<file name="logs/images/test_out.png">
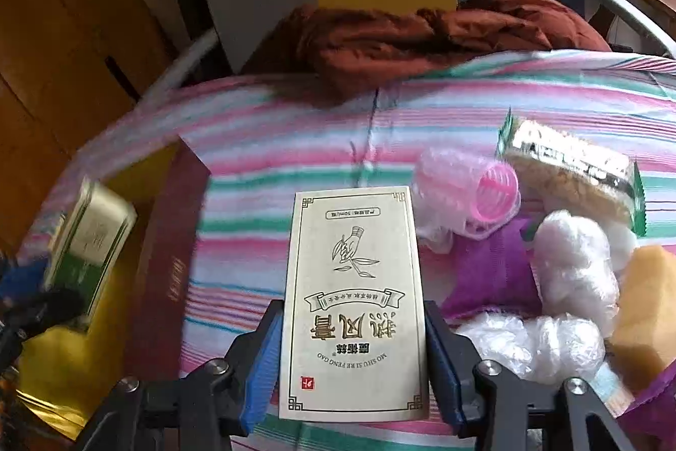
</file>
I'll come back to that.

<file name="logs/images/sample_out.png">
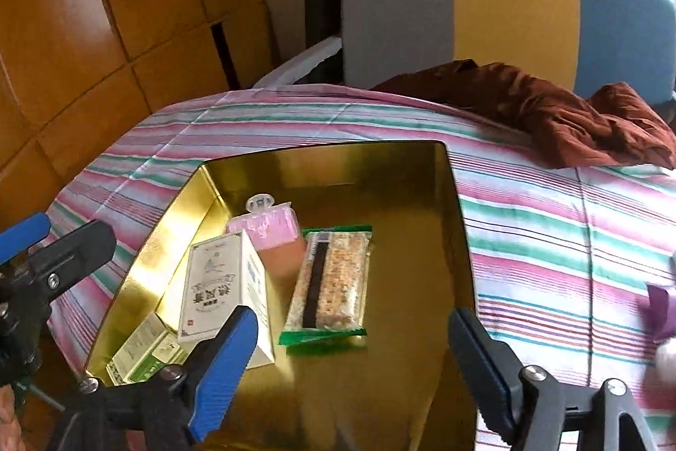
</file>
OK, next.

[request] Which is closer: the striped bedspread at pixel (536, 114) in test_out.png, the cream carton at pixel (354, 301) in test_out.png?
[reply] cream carton
